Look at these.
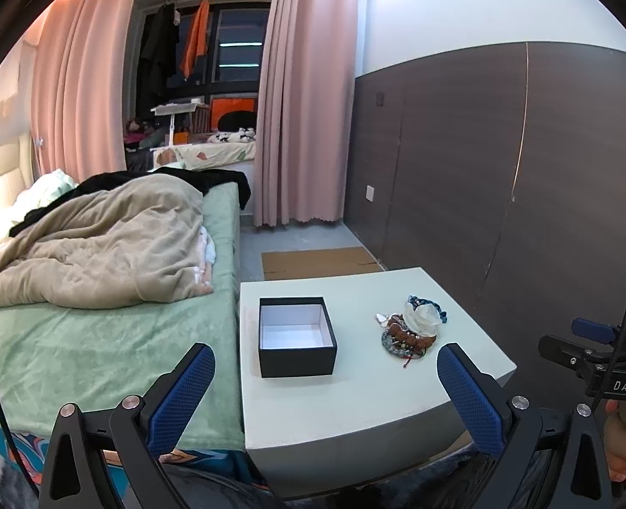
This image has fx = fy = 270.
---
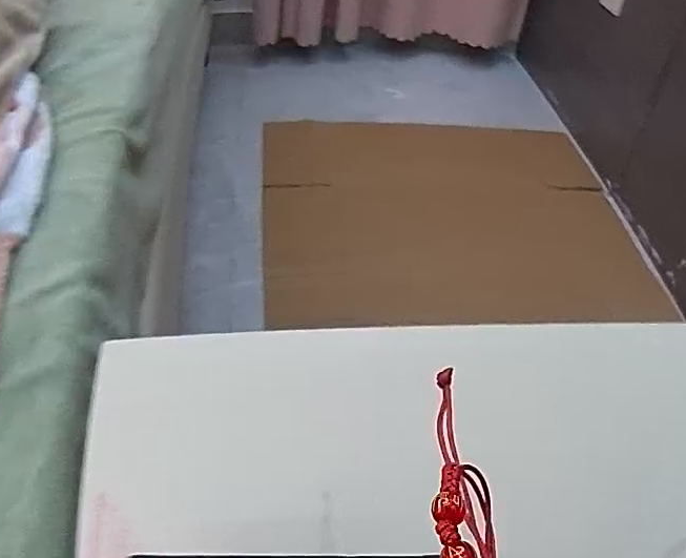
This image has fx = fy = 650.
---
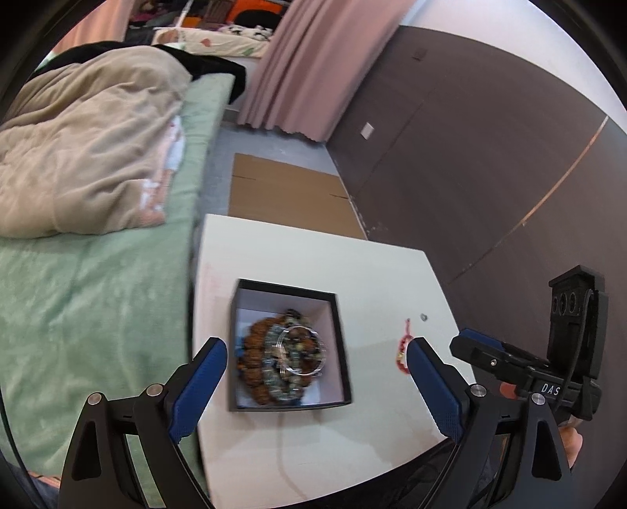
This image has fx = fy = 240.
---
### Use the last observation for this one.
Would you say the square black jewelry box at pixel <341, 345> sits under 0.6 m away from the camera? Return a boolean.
true

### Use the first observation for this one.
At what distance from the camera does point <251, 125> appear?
1.830 m

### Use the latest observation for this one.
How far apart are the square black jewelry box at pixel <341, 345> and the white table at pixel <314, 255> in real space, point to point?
0.164 m

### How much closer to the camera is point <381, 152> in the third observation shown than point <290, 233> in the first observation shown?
0.821 m

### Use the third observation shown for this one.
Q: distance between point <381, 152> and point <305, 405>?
1.287 m

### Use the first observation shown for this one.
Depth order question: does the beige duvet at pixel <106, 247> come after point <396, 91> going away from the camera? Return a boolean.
false

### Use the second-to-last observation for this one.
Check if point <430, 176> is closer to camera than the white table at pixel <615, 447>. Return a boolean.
false

